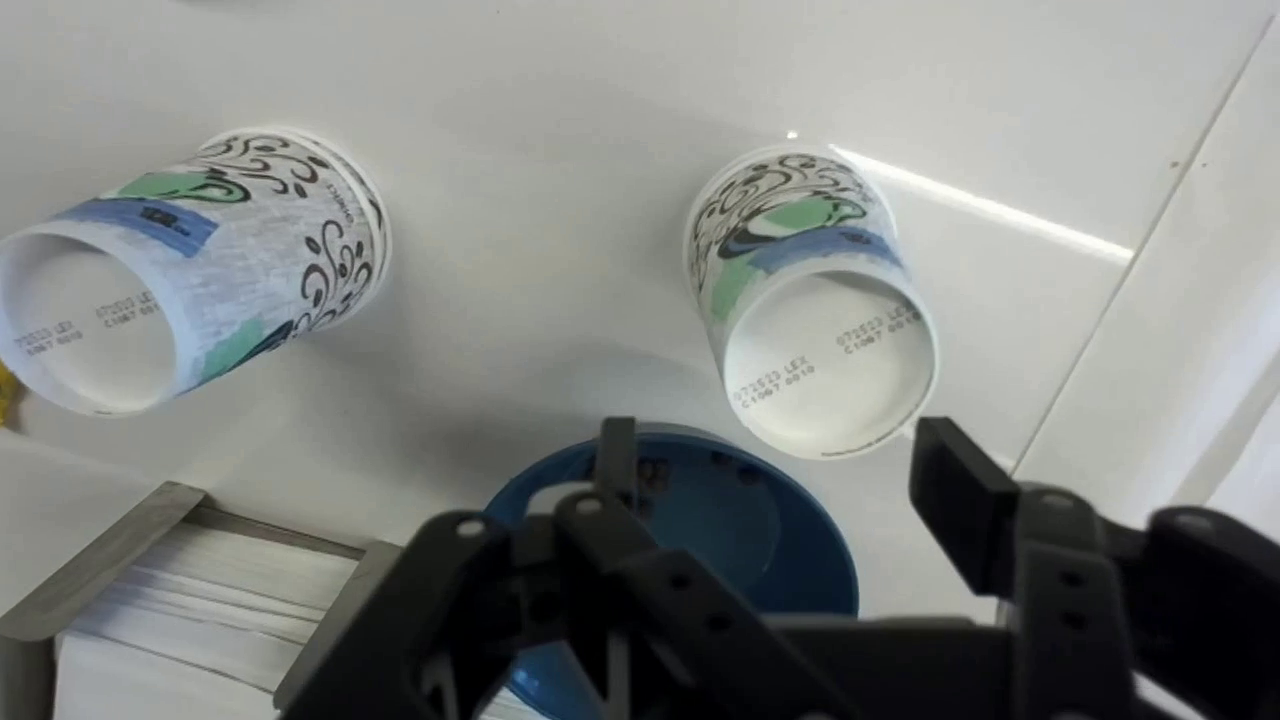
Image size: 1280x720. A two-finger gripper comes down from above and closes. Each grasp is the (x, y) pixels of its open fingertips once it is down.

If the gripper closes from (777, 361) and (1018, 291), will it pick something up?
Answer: No

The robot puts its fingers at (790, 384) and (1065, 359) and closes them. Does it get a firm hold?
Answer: No

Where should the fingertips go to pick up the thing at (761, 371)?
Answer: [[686, 353], [938, 264]]

